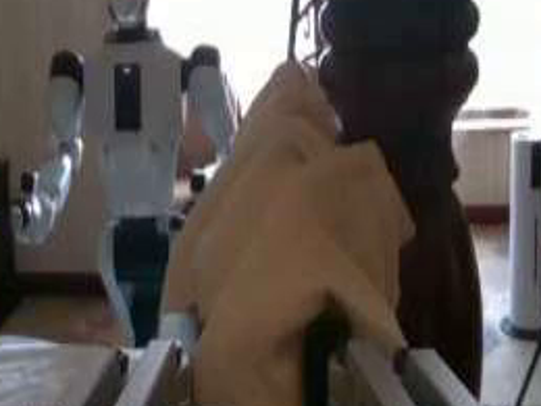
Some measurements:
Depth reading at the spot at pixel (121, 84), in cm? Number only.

185

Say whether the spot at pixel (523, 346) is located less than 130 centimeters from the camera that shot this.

No

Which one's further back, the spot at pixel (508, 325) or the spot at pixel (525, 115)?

spot at pixel (525, 115)

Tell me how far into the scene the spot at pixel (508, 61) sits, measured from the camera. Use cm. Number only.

438

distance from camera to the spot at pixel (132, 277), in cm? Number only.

197

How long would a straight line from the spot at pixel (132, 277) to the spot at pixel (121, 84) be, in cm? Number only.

43

